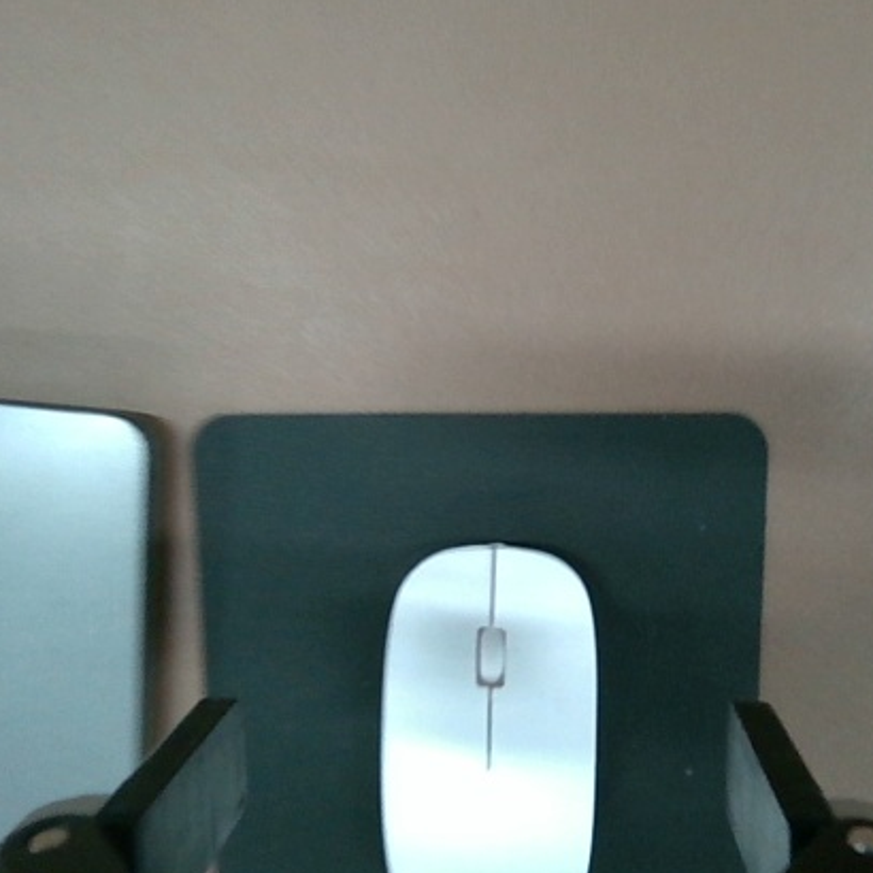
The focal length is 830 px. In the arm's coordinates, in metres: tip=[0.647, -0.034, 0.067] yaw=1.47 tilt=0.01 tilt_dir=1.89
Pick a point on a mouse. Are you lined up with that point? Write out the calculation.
Mouse: pixel (490, 648)
Spot straight below the gripper: (497, 644)
Error right in the image ≈ -0.002 m
Error up in the image ≈ -0.001 m
Image right, in the arm's axes = (cos(yaw), sin(yaw)) = (cos(1.47), sin(1.47)) = (0.101, 0.995)
Image up, in the arm's axes = (-sin(yaw), cos(yaw)) = (-0.995, 0.101)
Move = error right × image right + error up × image up = -0.002 × (0.101, 0.995) + (-0.001) × (-0.995, 0.101) = (0.001, -0.002) m
Target = tip + move = (0.647, -0.034) + (0.001, -0.002) = (0.648, -0.036) m
Length of the move = √(0.001² + (-0.002)²) = 0.002 m
Lined up (within 0.02 m)? 0.002 < 0.02, so yes
